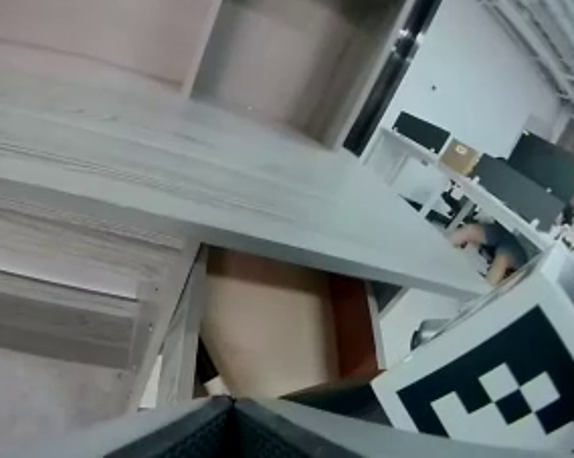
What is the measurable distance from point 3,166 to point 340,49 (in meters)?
0.571

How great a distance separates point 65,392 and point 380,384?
0.762 meters

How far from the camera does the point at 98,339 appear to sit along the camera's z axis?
46.2 centimetres

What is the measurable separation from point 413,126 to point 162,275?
130.27 inches

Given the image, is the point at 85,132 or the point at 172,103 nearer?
the point at 85,132

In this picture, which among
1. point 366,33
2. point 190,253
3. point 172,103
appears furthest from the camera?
point 366,33

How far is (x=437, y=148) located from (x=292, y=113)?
259.2cm

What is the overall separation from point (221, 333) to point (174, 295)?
0.067 metres

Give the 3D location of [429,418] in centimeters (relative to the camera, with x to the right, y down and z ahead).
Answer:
(4.6, 5.7, 8.2)

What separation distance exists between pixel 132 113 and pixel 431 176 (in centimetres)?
403.7

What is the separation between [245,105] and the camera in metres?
0.528

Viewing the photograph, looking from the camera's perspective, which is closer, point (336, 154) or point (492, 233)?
point (336, 154)

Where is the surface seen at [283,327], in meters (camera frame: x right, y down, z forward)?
(-0.001, 0.100, 0.300)

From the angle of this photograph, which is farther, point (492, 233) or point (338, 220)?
point (492, 233)

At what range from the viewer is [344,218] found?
0.827 ft

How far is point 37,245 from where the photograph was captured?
0.169 m

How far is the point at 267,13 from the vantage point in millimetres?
469

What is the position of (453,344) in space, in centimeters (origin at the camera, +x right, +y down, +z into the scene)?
(4.9, 3.2, 8.2)

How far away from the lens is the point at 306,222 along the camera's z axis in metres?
0.210

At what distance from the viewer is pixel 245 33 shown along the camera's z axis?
1.562 feet

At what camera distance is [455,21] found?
3064 millimetres

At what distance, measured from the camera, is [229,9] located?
446mm

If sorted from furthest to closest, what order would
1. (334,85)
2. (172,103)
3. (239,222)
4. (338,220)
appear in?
(334,85)
(172,103)
(338,220)
(239,222)
